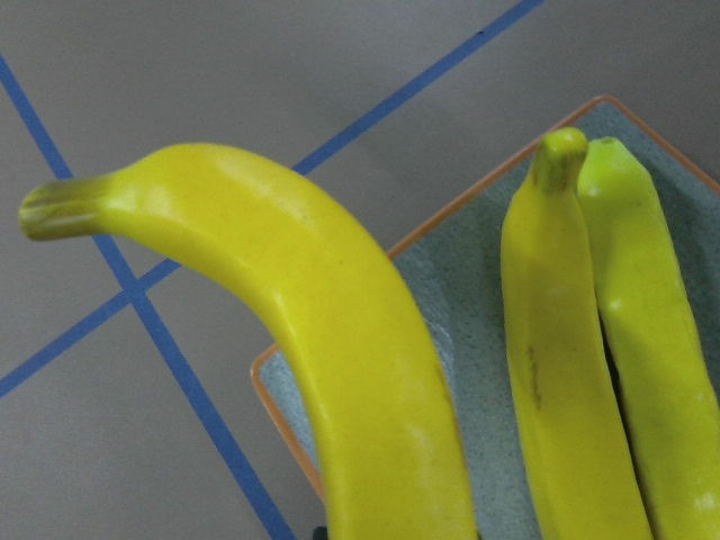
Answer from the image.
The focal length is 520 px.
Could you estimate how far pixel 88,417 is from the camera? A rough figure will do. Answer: Depth: 29 cm.
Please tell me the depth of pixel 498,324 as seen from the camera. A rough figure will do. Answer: Close to 22 cm.
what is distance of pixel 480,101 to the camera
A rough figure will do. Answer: 32 cm from the camera.
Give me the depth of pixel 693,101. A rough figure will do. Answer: Looks like 30 cm.
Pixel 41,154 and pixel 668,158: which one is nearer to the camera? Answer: That's pixel 668,158.
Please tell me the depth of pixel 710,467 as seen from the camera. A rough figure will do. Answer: Maybe 18 cm.
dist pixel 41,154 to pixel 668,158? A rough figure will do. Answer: Looks like 37 cm.
